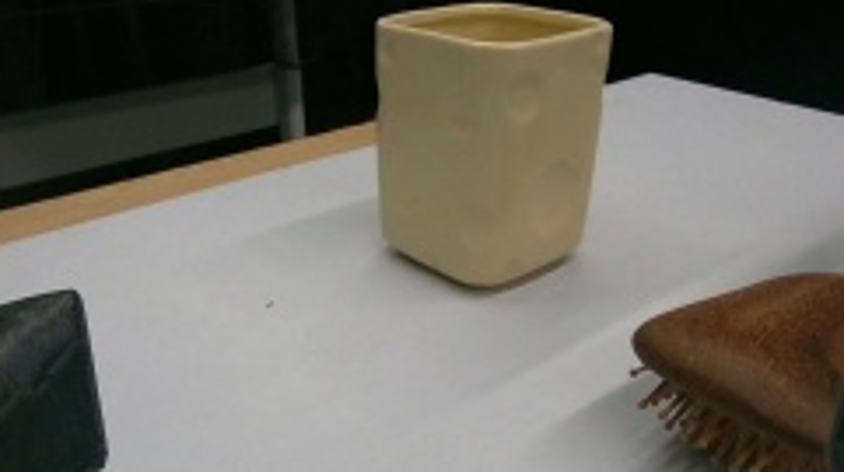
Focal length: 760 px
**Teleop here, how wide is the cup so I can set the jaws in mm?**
97

